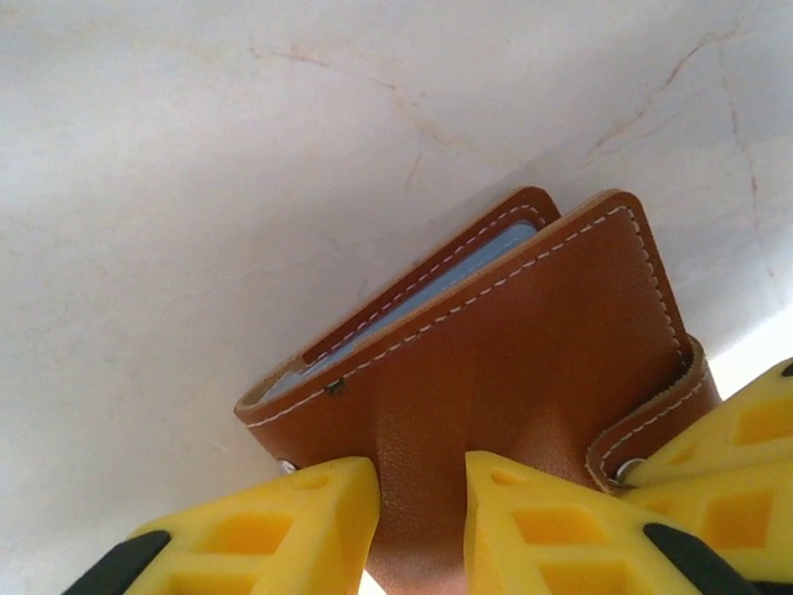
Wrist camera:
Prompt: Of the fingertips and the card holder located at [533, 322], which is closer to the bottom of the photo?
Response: The fingertips.

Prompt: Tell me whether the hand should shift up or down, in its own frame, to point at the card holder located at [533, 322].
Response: Up.

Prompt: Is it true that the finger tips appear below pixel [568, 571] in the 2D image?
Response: No.

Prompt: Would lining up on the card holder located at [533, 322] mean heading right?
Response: Yes.

